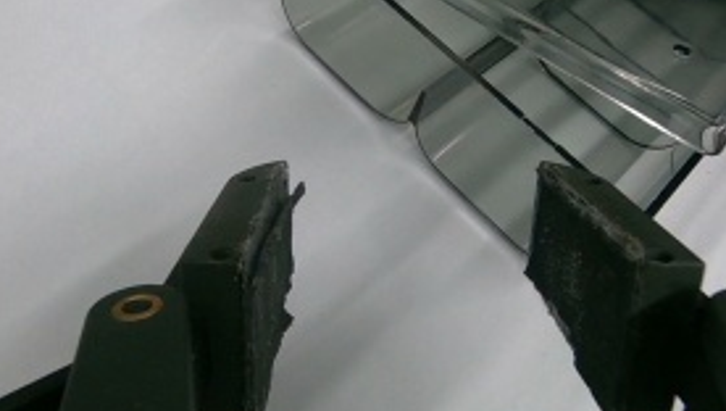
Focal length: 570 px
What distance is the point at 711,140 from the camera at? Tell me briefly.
About 0.144 m.
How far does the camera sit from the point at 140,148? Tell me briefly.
About 0.161 m from the camera.
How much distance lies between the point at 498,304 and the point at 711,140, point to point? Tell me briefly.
Roughly 0.069 m.
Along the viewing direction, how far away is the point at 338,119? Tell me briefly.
Roughly 0.176 m from the viewpoint.
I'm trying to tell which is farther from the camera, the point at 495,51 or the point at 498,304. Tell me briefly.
Farther: the point at 495,51
